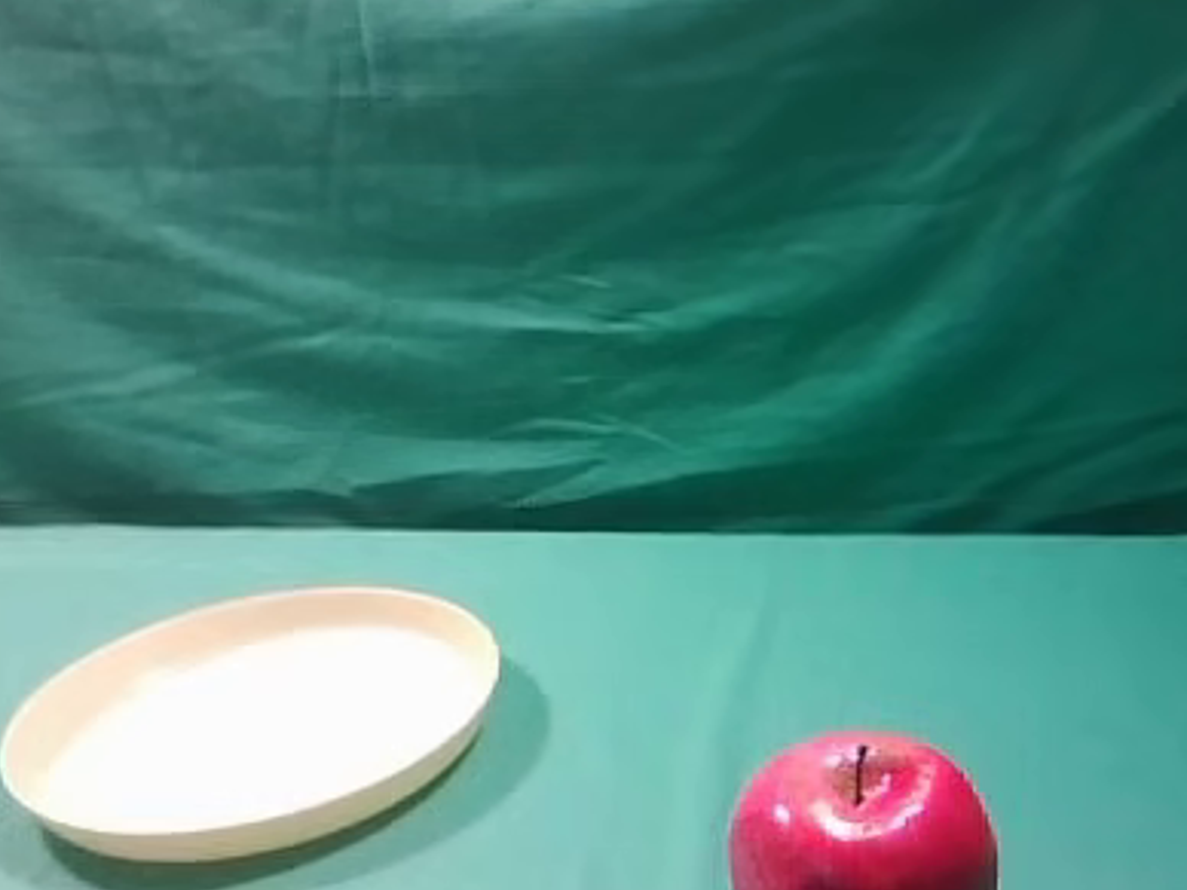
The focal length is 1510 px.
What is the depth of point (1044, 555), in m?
0.703
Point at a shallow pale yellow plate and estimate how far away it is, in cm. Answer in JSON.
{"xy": [252, 720], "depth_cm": 61.8}
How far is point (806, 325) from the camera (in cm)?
72.8
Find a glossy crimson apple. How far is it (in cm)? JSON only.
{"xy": [867, 851], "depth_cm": 41.2}
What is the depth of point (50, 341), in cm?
80.9
